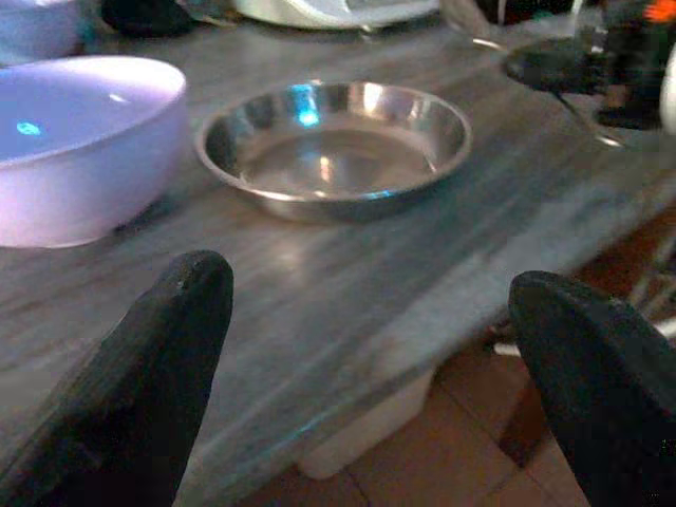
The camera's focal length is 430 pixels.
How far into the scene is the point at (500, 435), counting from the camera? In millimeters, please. 869 mm
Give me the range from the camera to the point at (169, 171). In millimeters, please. 213 mm
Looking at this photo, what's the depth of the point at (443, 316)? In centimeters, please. 18.5 cm
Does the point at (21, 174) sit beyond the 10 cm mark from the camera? yes
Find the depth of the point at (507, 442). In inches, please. 32.4 in
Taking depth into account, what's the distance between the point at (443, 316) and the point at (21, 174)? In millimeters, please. 172 mm
